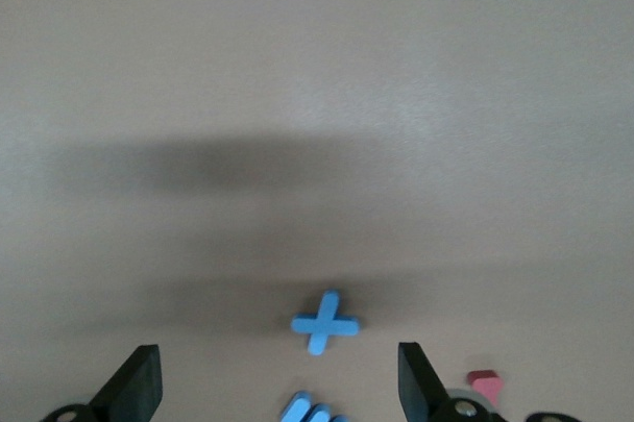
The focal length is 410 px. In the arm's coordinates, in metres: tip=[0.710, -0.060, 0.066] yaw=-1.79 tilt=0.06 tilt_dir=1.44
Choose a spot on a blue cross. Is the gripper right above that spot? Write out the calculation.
Blue cross: at (325, 323)
Going straight down, the gripper lands at: (293, 294)
Error right in the picture ~ 0.019 m
Error up in the picture ~ -0.014 m
Picture right, in the arm's axes = (cos(yaw), sin(yaw)) = (cos(-1.79), sin(-1.79)) = (-0.217, -0.976)
Picture up, in the arm's axes = (-sin(yaw), cos(yaw)) = (0.976, -0.217)
Move = error right * picture right + error up * picture up = 0.019 * (-0.217, -0.976) + (-0.014) * (0.976, -0.217) = (-0.018, -0.016) m
New position = tip + move = (0.710, -0.060) + (-0.018, -0.016) = (0.692, -0.076) m
Distance to move = sqrt((-0.018)**2 + (-0.016)**2) = 0.024 m
Lined up (within 0.02 m)? 0.024 >= 0.02, so no
